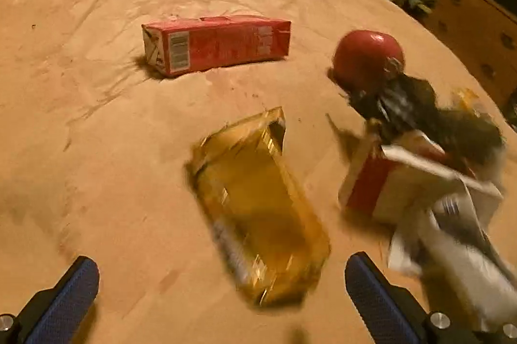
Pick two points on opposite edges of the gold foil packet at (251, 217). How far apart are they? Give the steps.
Physical size ~ 5.2 cm
Endpoints: (212, 232), (306, 197)
Size in the image = sqrt((306 - 212)**2 + (232 - 197)**2) = 100 px
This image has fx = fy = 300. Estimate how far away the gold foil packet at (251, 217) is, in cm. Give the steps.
Depth = focal length * physical size / size in the image = 300 * 5.2 / 100 = 15.6 cm
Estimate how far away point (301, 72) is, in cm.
27.9
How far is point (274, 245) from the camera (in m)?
0.136
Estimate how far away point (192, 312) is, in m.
0.125
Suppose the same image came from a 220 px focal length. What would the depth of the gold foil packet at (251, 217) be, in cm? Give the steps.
Depth = focal length * physical size / size in the image = 220 * 5.2 / 100 = 11.4 cm
